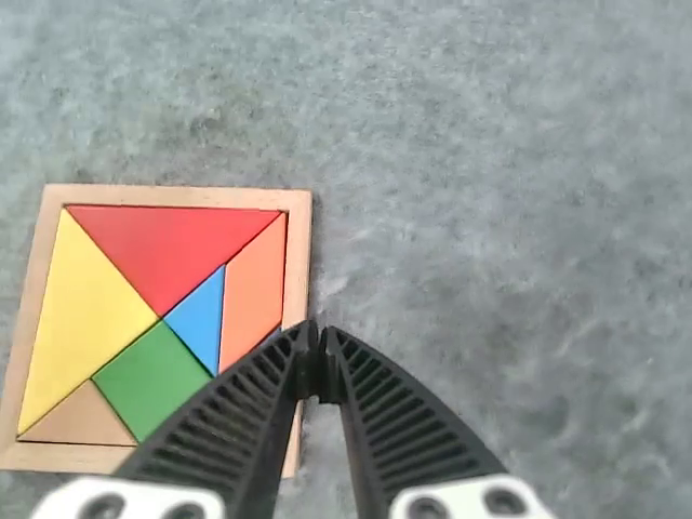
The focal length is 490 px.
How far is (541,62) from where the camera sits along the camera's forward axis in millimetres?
254

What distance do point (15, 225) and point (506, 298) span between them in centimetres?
22.7

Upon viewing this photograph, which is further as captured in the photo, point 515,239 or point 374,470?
point 515,239

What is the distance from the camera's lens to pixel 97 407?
195 mm

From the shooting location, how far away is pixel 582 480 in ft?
0.66

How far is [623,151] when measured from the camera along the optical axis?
241 mm

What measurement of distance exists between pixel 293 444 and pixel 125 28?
226 mm

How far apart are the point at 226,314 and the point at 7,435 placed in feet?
0.32

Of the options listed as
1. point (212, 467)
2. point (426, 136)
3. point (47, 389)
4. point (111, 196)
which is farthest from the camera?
point (426, 136)

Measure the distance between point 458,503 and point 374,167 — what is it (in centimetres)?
18.3

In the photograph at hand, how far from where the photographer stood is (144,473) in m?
0.08

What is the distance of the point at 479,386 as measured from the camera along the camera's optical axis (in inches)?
8.24

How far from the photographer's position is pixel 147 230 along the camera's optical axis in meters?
0.21

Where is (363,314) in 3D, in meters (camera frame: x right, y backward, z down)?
(0.003, -0.216, 0.024)

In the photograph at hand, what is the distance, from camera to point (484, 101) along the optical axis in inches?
9.74

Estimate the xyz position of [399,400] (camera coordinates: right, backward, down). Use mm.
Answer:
(9, -102, 29)

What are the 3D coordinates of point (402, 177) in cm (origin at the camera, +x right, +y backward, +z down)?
(2.2, -23.5, -4.0)

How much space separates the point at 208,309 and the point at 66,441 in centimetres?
7.3

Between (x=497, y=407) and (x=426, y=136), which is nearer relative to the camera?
(x=497, y=407)

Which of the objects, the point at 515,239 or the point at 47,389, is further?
the point at 515,239

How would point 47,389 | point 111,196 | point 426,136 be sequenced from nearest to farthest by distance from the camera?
1. point 47,389
2. point 111,196
3. point 426,136

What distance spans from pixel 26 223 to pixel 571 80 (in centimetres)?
27.4

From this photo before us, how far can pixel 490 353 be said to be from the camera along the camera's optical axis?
0.21 metres
